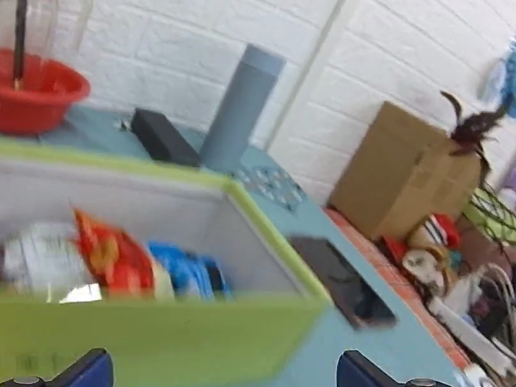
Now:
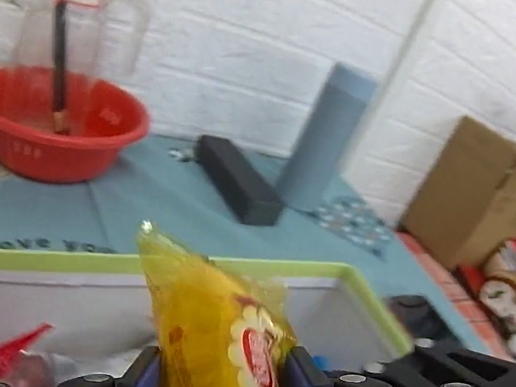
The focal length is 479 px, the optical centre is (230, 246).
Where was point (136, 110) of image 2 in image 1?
[80, 81]
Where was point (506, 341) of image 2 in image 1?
[426, 302]
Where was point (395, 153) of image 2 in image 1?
[319, 135]
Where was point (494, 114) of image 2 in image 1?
[416, 101]
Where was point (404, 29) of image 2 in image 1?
[321, 21]
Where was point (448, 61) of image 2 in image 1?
[366, 50]
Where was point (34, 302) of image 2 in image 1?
out of view
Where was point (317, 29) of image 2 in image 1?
[240, 21]
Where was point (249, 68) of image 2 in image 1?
[180, 54]
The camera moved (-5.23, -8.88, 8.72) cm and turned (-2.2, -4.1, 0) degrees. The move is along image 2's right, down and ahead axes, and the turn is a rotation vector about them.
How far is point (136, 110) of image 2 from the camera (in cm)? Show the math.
In image 1: (80, 81)
Lens distortion: too large to triangulate
Estimated depth ≈ 49.2 cm
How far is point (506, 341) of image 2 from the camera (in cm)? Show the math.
In image 1: (426, 302)
Lens distortion: too large to triangulate
Estimated depth ≈ 70.7 cm
